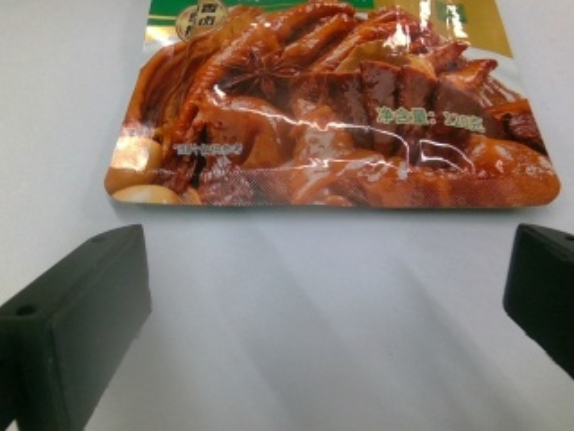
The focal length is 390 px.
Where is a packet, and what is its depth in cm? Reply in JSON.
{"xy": [313, 103], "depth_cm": 15.2}
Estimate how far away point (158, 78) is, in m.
0.16
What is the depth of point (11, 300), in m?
0.06
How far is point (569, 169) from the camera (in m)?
0.15
